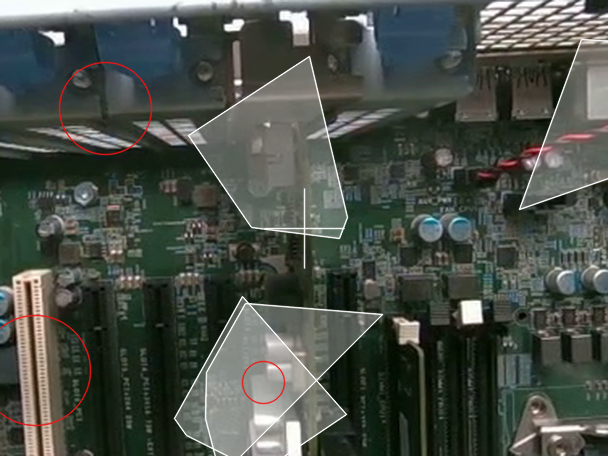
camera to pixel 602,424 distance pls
approx. 0.230 meters

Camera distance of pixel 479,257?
approx. 0.224 meters

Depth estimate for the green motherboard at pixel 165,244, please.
approx. 0.212 meters

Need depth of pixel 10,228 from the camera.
approx. 0.205 meters

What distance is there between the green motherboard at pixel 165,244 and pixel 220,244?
approx. 0.019 meters

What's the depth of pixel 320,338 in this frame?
approx. 0.218 meters

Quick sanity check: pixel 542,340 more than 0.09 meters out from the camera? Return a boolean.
true

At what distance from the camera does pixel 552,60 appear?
approx. 0.198 meters

